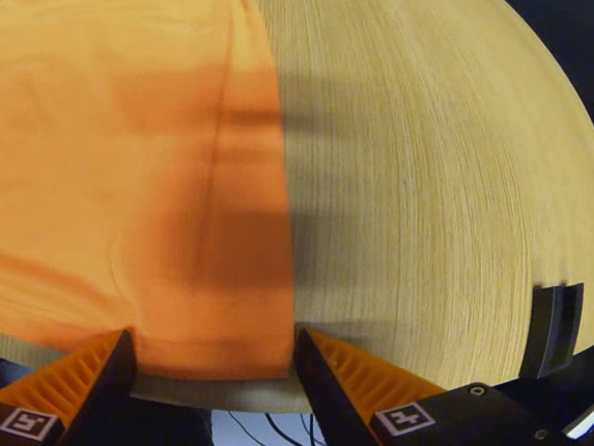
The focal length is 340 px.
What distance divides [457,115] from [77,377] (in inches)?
10.39

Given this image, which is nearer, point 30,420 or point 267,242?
point 30,420

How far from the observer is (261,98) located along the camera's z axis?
17.1 cm

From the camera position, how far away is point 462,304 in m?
0.16

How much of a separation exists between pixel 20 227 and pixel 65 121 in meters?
0.07

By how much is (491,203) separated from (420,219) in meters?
0.06

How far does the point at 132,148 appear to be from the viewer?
14.6cm

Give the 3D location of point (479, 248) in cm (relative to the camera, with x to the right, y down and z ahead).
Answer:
(10.8, 1.8, 17.3)

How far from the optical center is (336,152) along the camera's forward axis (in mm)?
171

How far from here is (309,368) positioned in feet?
0.43

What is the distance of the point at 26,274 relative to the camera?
0.385ft

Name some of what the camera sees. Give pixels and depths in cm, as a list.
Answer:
- desk [452, 163]: 18.6 cm
- shirt [79, 151]: 13.9 cm

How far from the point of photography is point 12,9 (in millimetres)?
157

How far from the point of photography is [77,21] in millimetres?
165

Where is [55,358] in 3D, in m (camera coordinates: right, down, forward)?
(-0.109, 0.078, 0.116)

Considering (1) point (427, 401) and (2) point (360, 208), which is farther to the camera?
(2) point (360, 208)

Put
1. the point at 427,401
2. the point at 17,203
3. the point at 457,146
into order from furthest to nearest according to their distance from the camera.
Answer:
the point at 457,146, the point at 17,203, the point at 427,401

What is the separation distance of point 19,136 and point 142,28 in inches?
4.64
